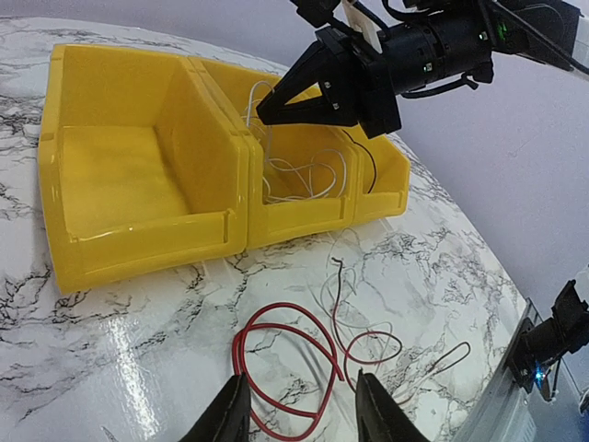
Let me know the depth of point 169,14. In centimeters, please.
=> 44.9 cm
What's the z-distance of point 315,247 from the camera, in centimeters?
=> 28.6 cm
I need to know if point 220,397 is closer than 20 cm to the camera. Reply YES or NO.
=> YES
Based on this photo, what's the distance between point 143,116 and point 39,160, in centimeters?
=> 17.0 cm
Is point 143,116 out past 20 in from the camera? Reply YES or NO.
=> NO
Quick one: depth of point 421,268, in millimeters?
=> 366 mm
